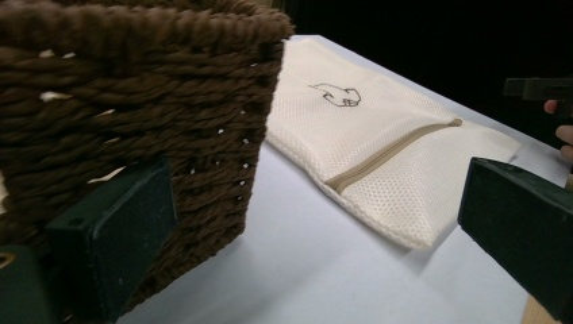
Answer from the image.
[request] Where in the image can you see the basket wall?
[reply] [134, 101]
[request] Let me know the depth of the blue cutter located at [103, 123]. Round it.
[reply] Not in the image
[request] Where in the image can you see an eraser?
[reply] Not in frame
